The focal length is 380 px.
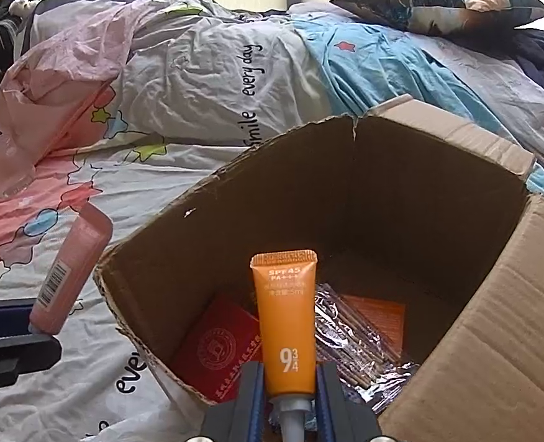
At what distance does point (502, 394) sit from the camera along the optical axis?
118 millimetres

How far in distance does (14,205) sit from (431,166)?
0.623 metres

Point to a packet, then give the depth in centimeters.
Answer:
(220, 345), 26.0 centimeters

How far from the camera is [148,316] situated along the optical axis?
236mm

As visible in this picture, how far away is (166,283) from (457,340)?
17.8cm

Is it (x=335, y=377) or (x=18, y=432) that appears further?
(x=18, y=432)

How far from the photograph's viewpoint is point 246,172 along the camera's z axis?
0.859 ft

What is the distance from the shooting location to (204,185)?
0.237 m

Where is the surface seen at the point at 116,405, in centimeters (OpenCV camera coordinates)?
(-13.9, 15.6, 28.5)

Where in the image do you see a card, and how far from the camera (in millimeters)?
[378,317], 297 millimeters

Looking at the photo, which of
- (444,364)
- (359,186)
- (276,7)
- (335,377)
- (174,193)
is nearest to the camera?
(335,377)

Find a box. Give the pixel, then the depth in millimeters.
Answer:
(505,326), 141 millimeters

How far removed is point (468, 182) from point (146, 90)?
0.541 m

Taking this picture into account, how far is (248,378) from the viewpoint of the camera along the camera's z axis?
4.08 inches

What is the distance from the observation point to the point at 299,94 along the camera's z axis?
57.1 cm

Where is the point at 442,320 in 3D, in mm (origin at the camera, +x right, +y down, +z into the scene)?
(157, 88, 318)

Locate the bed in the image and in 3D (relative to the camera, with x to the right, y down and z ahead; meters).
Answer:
(52, 202), at (-0.350, -0.041, 0.540)

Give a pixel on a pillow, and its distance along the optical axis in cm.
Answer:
[443,4], 58.3 cm

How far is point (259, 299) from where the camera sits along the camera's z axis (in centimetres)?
13.1

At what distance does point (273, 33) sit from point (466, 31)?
0.368 metres

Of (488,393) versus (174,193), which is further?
(174,193)

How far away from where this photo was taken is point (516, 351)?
0.132 metres
